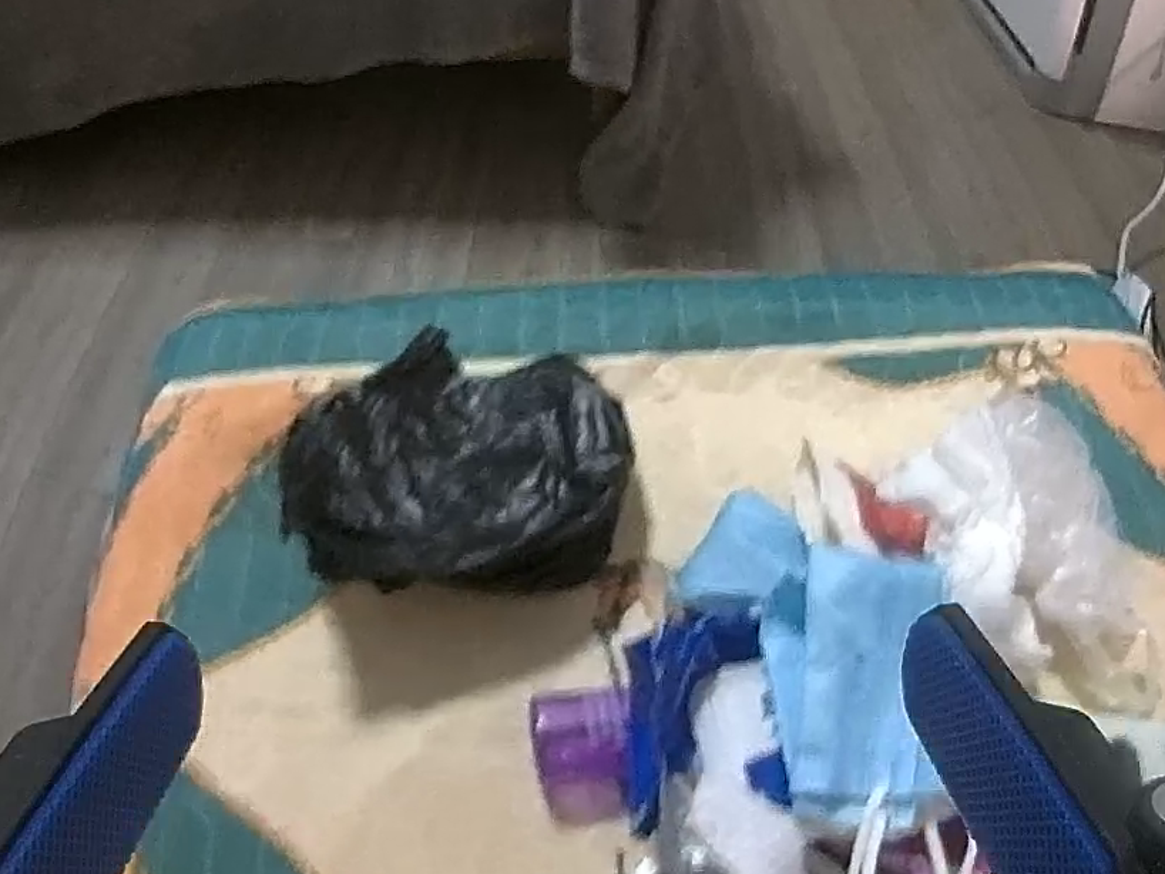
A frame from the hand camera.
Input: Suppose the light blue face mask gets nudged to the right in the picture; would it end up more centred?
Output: no
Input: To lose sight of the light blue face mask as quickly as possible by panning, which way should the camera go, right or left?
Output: left
